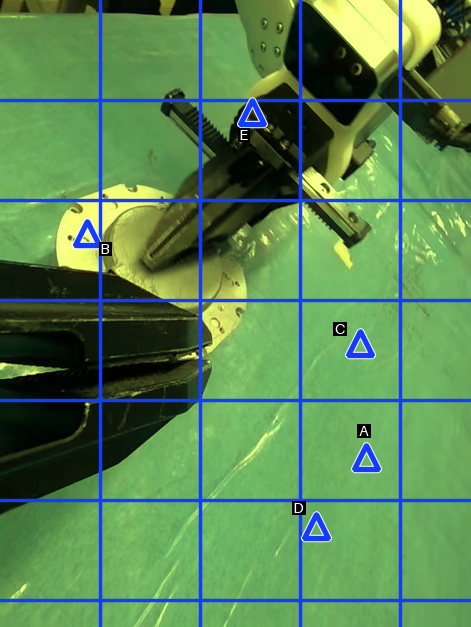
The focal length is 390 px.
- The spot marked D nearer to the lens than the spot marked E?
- nope
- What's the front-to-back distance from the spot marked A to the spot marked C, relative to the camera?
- 5.1 cm
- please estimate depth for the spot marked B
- 16.6 cm
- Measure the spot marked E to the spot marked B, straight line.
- 9.1 cm
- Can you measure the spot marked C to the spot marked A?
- 9.0 cm
